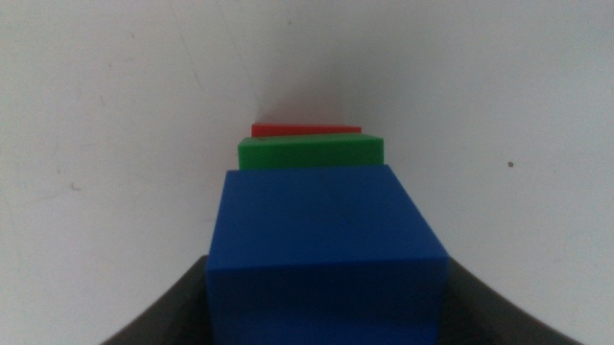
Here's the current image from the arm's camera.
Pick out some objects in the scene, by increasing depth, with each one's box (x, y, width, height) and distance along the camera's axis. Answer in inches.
green block: [238, 133, 146, 37], 7.1 in
red block: [251, 124, 111, 13], 9.2 in

